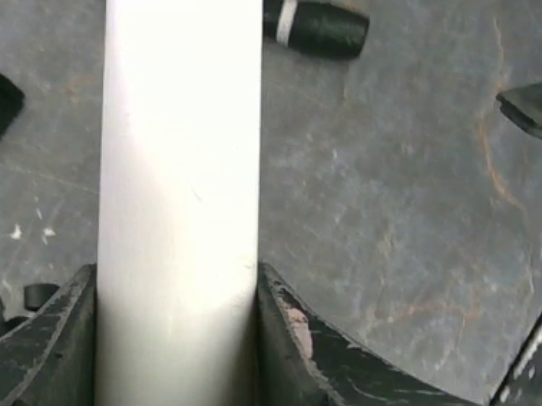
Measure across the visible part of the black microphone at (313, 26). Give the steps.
Actual span ≈ 4.3 cm
Opposite edges: (309, 55), (318, 1)
Span in pixels = √((318 − 309)² + (55 − 1)²) = 55 px
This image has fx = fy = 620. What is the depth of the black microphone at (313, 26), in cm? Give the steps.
Depth = focal length × actual span / span in pixels = 620 × 4.3 / 55 = 48.5 cm
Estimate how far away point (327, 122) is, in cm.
51.3
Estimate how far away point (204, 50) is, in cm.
11.7
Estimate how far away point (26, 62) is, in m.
0.529
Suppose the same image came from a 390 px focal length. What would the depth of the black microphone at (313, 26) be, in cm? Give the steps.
Depth = focal length × actual span / span in pixels = 390 × 4.3 / 55 = 30.5 cm
